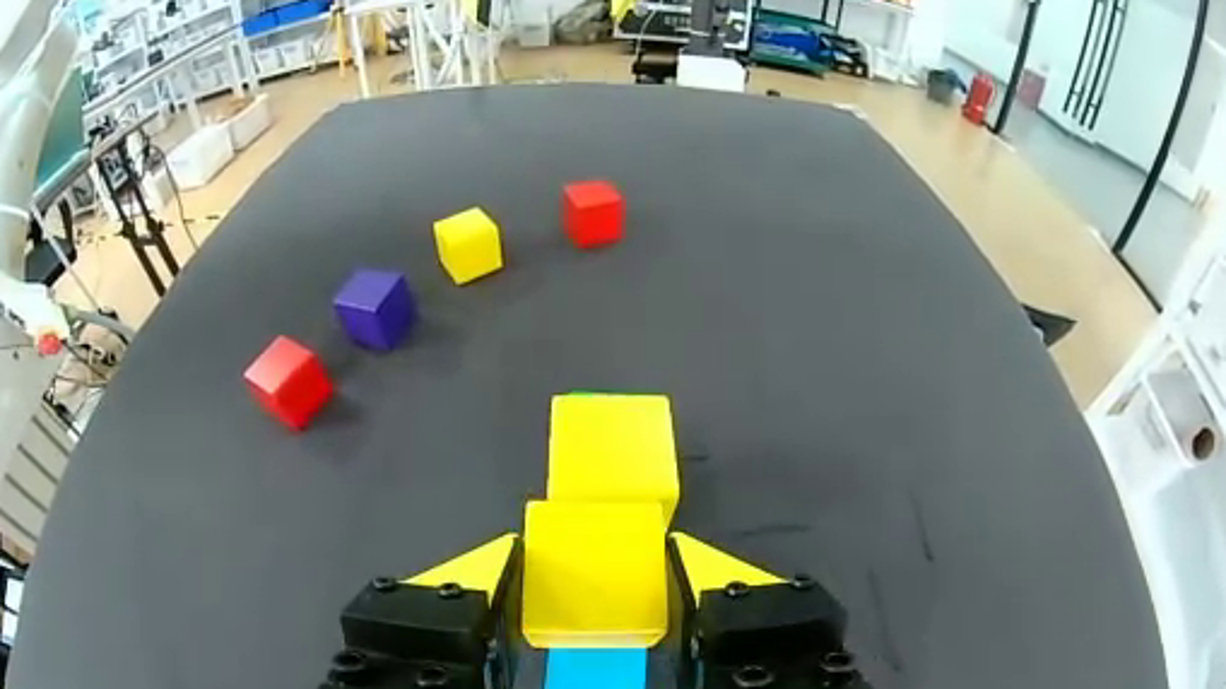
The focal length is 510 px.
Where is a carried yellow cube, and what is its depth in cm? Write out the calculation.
Location: (610, 439)
Opposite edges: (551, 455), (676, 459)
Size in pixels = √((676 − 551)² + (459 − 455)²) = 125 px
Actual size ≈ 3.0 cm
Depth = focal length × actual size ÷ size in pixels = 510 × 3.0 ÷ 125 = 12.2 cm
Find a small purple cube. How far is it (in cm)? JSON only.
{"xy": [374, 307], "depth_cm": 23.7}
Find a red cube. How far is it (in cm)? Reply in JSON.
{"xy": [290, 384], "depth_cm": 20.5}
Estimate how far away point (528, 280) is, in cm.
29.7
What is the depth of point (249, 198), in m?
0.376
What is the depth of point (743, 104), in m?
0.522
